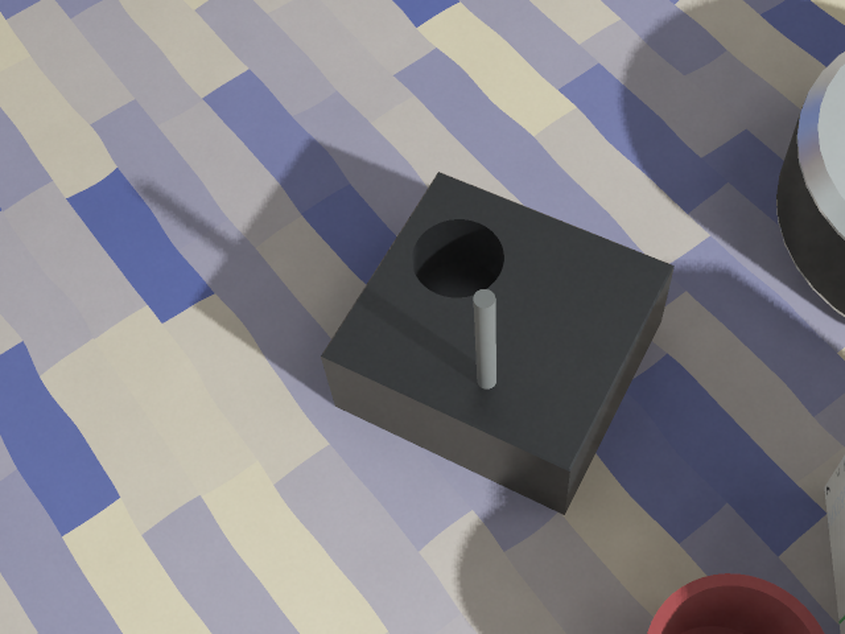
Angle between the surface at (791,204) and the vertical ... 0 degrees
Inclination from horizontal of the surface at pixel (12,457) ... 0 degrees
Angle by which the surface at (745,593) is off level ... 87 degrees
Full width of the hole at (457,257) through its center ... 22 mm
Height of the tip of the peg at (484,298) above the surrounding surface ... 37 mm
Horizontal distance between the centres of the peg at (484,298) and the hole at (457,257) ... 34 mm
